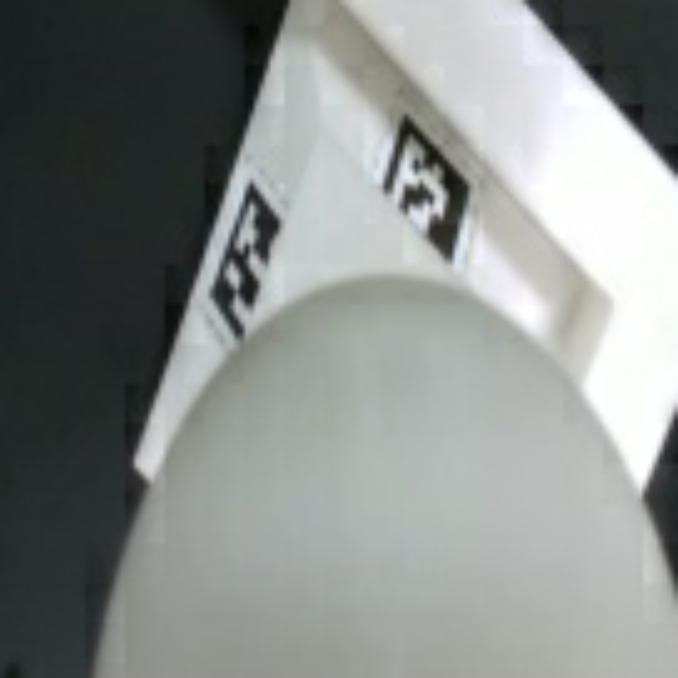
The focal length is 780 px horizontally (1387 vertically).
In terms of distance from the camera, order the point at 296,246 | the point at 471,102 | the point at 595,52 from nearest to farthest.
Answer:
1. the point at 296,246
2. the point at 471,102
3. the point at 595,52

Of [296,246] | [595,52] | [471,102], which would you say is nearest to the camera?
[296,246]

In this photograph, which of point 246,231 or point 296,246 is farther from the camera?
point 246,231

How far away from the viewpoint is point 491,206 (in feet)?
0.652

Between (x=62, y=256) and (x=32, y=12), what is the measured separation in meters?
0.036

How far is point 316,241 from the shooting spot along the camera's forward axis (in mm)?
148

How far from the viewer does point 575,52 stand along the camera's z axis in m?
0.206

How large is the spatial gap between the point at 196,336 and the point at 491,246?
76mm

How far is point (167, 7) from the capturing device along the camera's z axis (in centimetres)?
20.4

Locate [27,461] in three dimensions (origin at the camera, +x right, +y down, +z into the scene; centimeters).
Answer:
(-8.5, 1.9, 21.6)

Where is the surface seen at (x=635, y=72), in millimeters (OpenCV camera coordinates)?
(77, -39, 207)

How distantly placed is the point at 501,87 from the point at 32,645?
0.500 ft

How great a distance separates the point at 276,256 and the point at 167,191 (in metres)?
0.071

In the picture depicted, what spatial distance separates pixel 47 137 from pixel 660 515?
6.90 inches

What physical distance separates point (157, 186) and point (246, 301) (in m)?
0.035

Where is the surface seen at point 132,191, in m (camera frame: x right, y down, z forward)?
(-0.055, -0.022, 0.209)

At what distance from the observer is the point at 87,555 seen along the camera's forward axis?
0.218 meters

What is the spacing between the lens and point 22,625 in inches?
8.67

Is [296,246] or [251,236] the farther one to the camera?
[251,236]

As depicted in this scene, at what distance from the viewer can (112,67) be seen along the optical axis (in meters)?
0.206

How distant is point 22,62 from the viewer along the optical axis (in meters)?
0.206

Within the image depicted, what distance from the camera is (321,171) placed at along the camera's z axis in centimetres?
14.7
